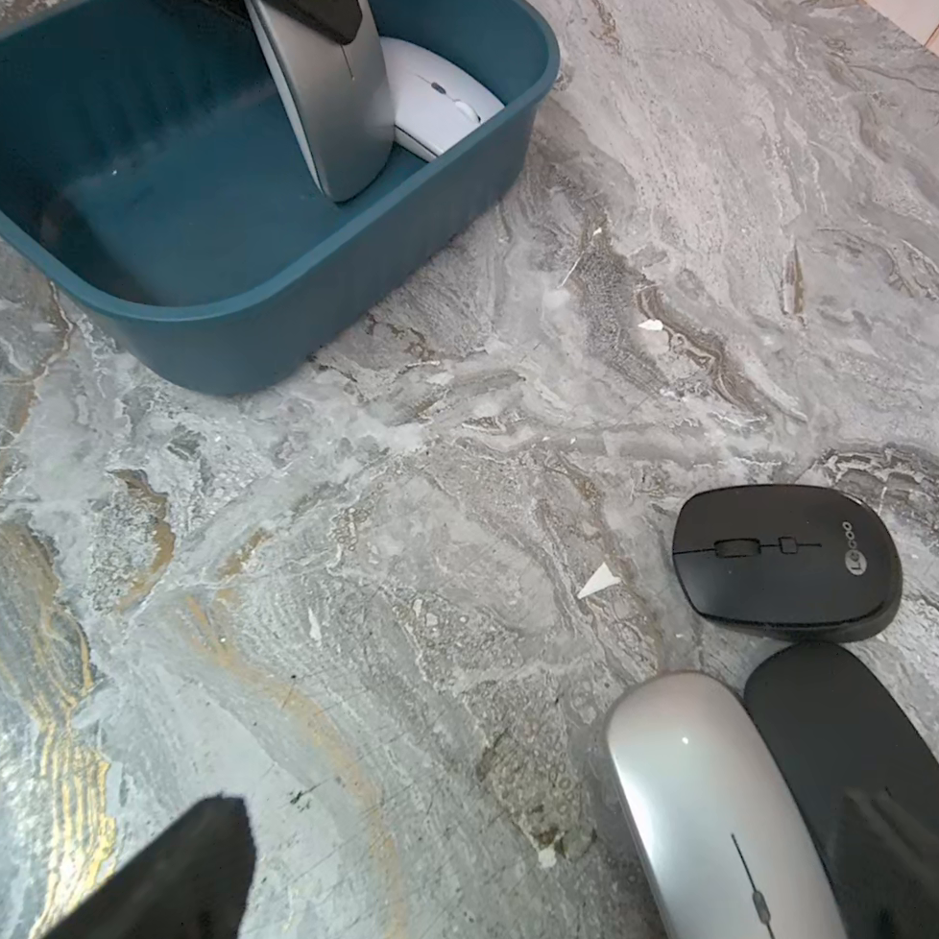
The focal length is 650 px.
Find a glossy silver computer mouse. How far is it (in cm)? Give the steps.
Position in the image: (722, 836)
Endpoints: (653, 891), (808, 836)
Size in the image = √((808 − 653)² + (891 − 836)²) = 164 px
Real size ≈ 5.5 cm
Distance from the camera = focal length × real size / size in the image = 650 × 5.5 / 164 = 21.8 cm
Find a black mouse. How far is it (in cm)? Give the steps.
Position in the image: (786, 556)
Endpoints: (673, 557), (900, 566)
Size in the image = √((900 − 673)² + (566 − 557)²) = 227 px
Real size ≈ 9.0 cm
Distance from the camera = focal length × real size / size in the image = 650 × 9.0 / 227 = 25.8 cm
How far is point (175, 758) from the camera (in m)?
0.21
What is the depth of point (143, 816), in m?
0.21
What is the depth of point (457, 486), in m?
0.27
